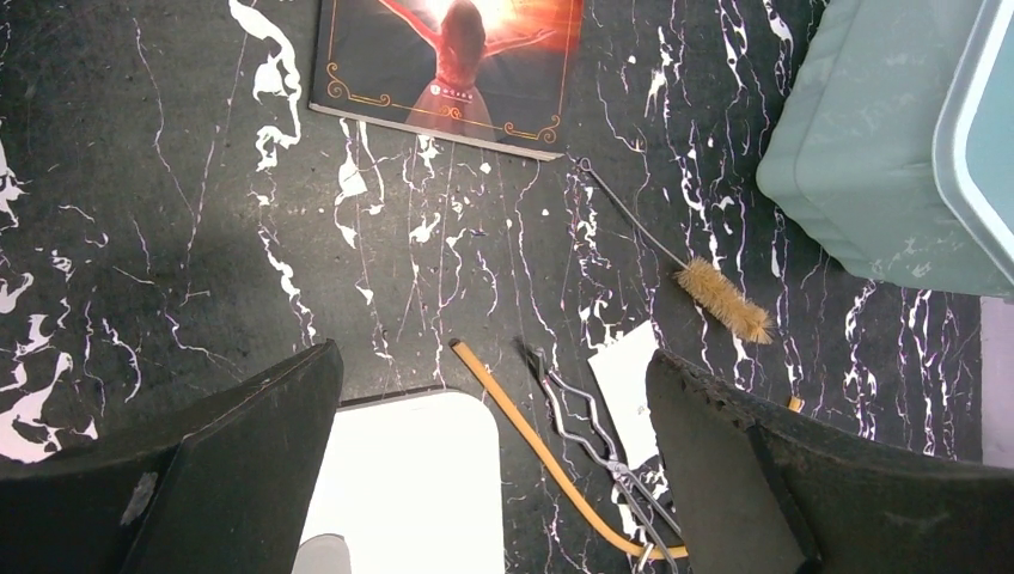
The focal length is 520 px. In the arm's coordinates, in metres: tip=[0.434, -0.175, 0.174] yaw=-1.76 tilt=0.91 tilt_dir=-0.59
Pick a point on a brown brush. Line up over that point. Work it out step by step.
Brown brush: at (702, 280)
Where the gripper would land: (367, 308)
Gap right in the image ≈ 0.235 m
Gap up in the image ≈ 0.013 m
Image right, in the arm's axes = (cos(yaw), sin(yaw)) = (cos(-1.76), sin(-1.76)) = (-0.188, -0.982)
Image up, in the arm's axes = (-sin(yaw), cos(yaw)) = (0.982, -0.188)
Move = gap right · image right + gap up · image up = 0.235 · (-0.188, -0.982) + 0.013 · (0.982, -0.188) = (-0.031, -0.233) m
New position = tip + move = (0.434, -0.175) + (-0.031, -0.233) = (0.403, -0.408) m
Distance to move = √((-0.031)² + (-0.233)²) = 0.235 m
Lined up before the move (within 0.02 m)? 0.235 ≥ 0.02, so no
